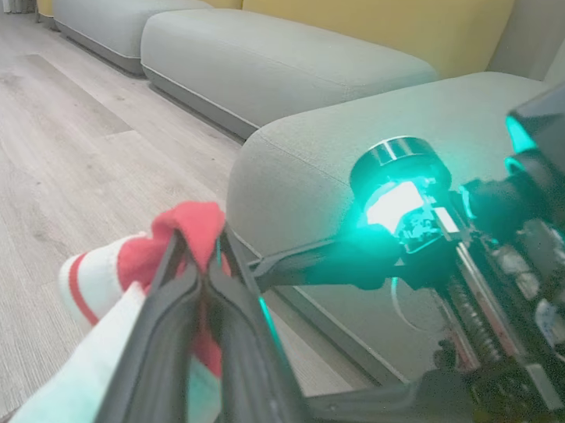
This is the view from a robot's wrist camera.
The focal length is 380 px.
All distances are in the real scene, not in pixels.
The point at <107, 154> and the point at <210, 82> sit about 48.3 cm from each other.
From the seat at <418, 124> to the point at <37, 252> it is 86.4 cm.
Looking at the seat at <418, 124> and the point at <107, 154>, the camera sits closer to the seat at <418, 124>.
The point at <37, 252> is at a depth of 81.1 cm.
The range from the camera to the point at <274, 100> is 120.9 cm.
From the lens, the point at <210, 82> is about 140.5 cm away.
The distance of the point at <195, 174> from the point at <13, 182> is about 54.7 cm.
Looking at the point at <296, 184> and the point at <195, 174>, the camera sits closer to the point at <296, 184>.
